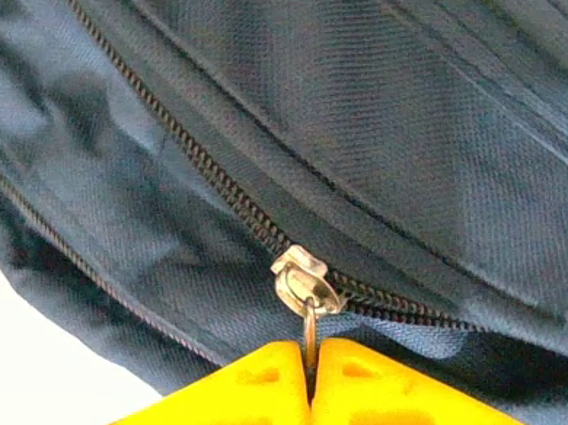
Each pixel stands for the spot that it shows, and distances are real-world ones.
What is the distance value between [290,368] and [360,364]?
1.0 centimetres

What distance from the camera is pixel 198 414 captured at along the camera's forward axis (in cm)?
7.4

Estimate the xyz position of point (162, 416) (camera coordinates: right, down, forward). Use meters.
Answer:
(-0.015, 0.025, 0.072)

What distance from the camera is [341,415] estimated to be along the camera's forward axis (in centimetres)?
7.2

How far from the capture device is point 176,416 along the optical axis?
0.073 m

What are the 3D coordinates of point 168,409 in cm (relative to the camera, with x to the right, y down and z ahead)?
(-1.4, 2.4, 7.4)

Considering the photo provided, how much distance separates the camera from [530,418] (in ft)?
0.433

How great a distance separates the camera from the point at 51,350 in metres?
0.229

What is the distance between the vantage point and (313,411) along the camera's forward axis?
0.073 metres

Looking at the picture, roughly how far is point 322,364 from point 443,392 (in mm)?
18

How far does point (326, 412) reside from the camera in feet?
0.235

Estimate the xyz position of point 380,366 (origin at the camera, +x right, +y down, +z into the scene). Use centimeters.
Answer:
(1.4, 2.2, 8.4)

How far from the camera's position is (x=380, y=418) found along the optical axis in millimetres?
75

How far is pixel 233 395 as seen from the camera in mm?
77
